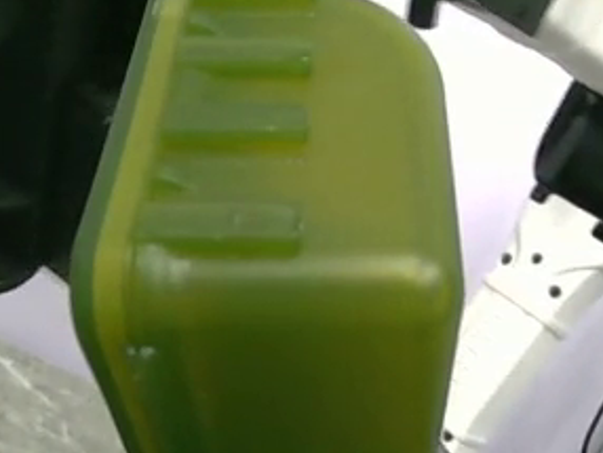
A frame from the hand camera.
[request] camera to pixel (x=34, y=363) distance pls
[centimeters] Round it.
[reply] 73
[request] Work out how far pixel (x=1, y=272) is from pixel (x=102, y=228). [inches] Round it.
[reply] 5
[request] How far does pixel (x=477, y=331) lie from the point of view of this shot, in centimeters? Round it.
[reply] 46
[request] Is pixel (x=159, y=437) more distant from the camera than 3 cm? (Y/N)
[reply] Y
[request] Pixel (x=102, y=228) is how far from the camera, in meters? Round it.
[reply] 0.06
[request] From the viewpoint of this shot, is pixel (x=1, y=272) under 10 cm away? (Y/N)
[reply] N
